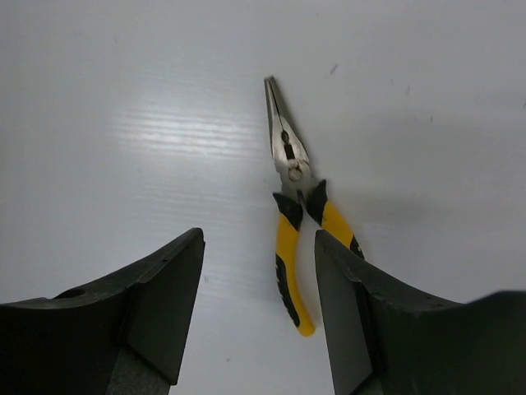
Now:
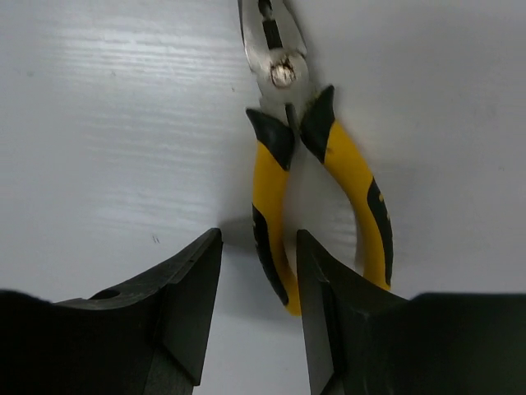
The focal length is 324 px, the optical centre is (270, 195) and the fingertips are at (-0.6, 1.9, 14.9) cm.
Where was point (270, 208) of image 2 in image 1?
[287, 255]
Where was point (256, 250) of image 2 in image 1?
[278, 286]
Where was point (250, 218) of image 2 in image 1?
[274, 263]
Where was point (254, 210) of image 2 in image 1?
[276, 257]
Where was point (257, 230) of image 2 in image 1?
[278, 271]
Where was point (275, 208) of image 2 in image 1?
[290, 255]
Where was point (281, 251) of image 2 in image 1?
[294, 285]
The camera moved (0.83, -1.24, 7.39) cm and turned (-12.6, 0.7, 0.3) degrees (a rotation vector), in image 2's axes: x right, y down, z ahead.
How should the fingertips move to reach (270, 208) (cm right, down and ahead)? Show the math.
In image 1: (287, 255)
Lens distortion: small
Corrected for the turn = (287, 255) rotated by (12.6, -0.7, -0.3) degrees = (283, 183)
Disparity in y = 183 - 208 = -25 px
Pixels from centre = 183 - 195 = -12 px
Depth = (focal length * move down - pixels from centre * move ahead) / disparity = (324 * (-1.24) - (-12) * 7.39) / (-25) = (-401.76 - (-88.68)) / (-25) = -313.08 / (-25) = 12.5 cm
Right of the camera = (x - centre x) * depth / focal length = (270 - 270) * 12.5 / 324 = 0.0 cm
Down from the camera = (y - centre y) * depth / focal length = (208 - 195) * 12.5 / 324 = 0.5 cm
From the fingertips = (right, down, depth) - fingertips = (0.0, 0.5, 12.5) - (-0.6, 1.9, 14.9) = (0.6, -1.4, -2.4) cm
Would closing now pinch that exact spot? no
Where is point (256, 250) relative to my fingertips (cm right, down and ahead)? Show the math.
In image 1: (278, 286)
Lens distortion: small
Corrected for the turn = (278, 286) rotated by (12.6, -0.7, -0.3) degrees = (274, 212)
Disparity in y = 212 - 250 = -38 px
Pixels from centre = 212 - 195 = 17 px
Depth = (focal length * move down - pixels from centre * move ahead) / disparity = (324 * (-1.24) - 17 * 7.39) / (-38) = (-401.76 - 125.63) / (-38) = -527.39 / (-38) = 13.9 cm
Right of the camera = (x - centre x) * depth / focal length = (256 - 270) * 13.9 / 324 = -0.6 cm
Down from the camera = (y - centre y) * depth / focal length = (250 - 195) * 13.9 / 324 = 2.4 cm
From the fingertips = (right, down, depth) - fingertips = (-0.6, 2.4, 13.9) - (-0.6, 1.9, 14.9) = (0.0, 0.5, -1.0) cm
Would closing now pinch that exact spot? yes
